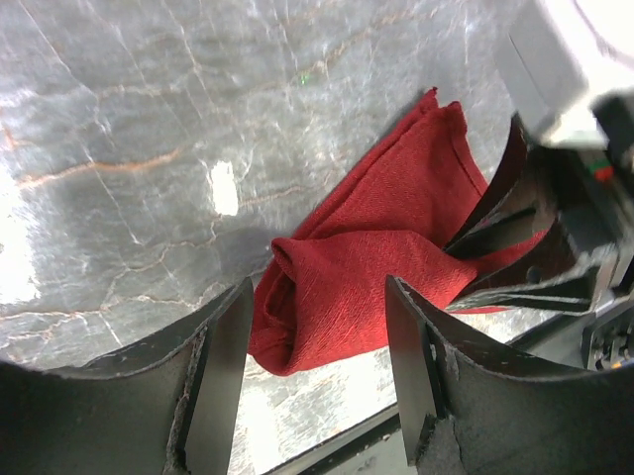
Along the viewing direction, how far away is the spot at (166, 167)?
16.5cm
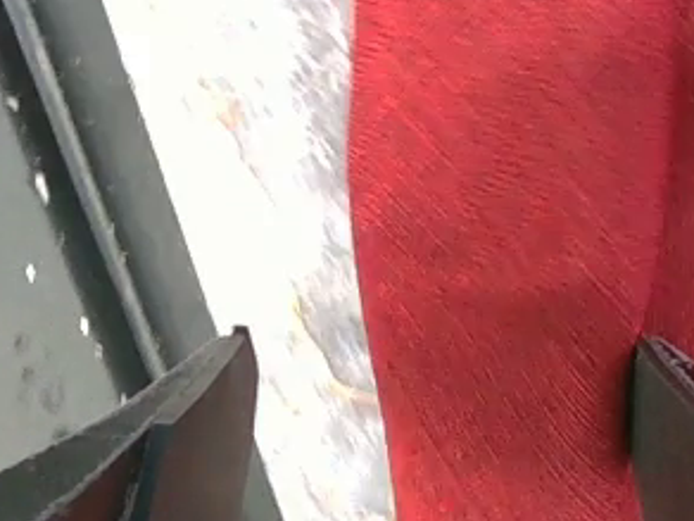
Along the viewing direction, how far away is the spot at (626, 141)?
15.0cm
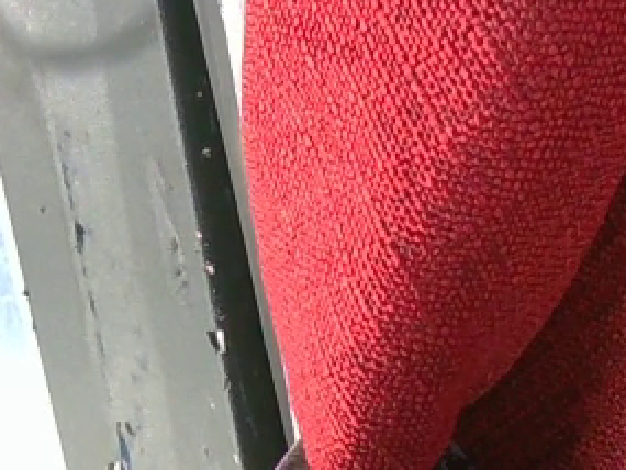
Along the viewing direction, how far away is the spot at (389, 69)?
9.7cm
